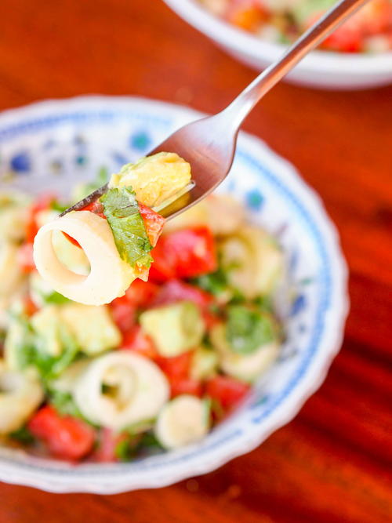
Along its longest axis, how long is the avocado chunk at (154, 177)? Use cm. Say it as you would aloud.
Two centimetres.
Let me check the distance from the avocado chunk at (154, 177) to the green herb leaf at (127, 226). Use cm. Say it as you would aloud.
Two centimetres.
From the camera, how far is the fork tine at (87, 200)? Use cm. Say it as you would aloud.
Twenty-seven centimetres.
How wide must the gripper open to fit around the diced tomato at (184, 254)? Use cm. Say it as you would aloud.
Two centimetres.
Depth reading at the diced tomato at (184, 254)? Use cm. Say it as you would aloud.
Thirty-six centimetres.
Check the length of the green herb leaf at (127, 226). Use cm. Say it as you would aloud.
Two centimetres.
